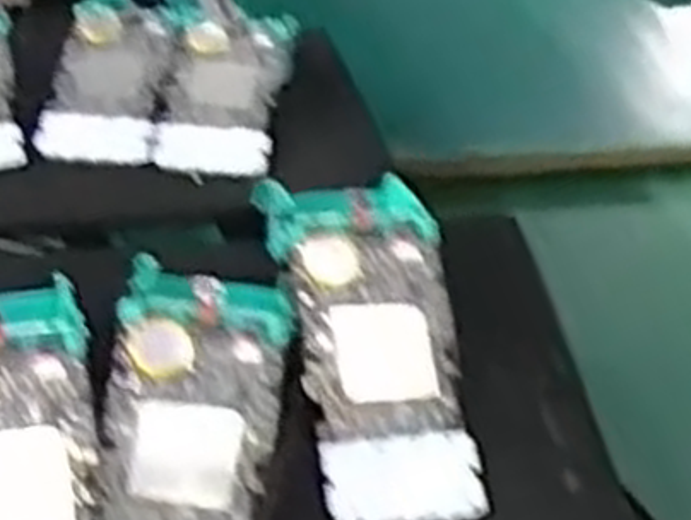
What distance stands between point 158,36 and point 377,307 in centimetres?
37.0

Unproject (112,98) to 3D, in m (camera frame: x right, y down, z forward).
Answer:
(-0.145, -0.100, 0.845)

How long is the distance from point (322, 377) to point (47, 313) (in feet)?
0.40

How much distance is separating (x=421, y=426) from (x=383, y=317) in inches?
1.98

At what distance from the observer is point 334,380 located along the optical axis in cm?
58.6

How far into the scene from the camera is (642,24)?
1393 mm

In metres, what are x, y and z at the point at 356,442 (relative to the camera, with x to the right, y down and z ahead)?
(0.005, 0.077, 0.579)

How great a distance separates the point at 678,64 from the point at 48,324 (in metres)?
0.96

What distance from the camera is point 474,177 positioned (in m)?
1.02

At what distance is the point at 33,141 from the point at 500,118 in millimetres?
735

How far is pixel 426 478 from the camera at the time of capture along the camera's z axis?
0.58 meters

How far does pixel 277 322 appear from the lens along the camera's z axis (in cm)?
58.4

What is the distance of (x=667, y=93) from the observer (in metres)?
1.39

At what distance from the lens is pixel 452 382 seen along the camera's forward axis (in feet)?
1.96

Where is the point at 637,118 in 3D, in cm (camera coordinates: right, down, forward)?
(29.7, -14.4, 140.6)

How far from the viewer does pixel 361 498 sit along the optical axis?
1.873 feet

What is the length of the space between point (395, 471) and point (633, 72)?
913 mm

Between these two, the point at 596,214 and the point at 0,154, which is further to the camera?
the point at 596,214

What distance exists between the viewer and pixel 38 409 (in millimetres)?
543
